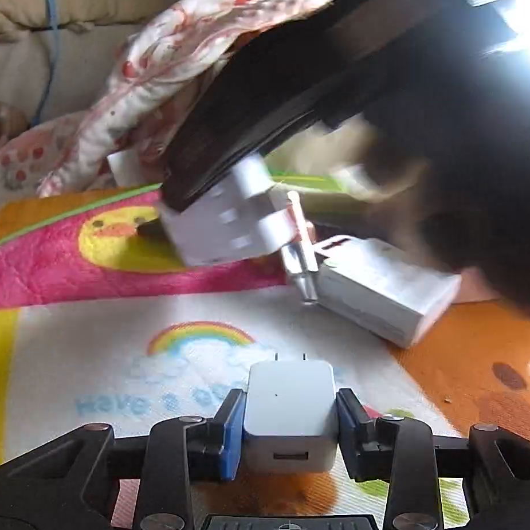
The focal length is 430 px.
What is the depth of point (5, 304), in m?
0.213
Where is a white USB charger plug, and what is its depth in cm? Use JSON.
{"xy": [289, 411], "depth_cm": 12.8}
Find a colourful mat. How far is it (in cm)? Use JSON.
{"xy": [0, 353], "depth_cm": 18.0}
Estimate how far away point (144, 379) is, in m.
0.185
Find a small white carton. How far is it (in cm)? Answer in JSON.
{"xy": [384, 290], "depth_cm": 23.4}
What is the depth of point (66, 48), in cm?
78.7
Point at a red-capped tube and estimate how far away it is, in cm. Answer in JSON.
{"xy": [301, 256], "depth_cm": 25.6}
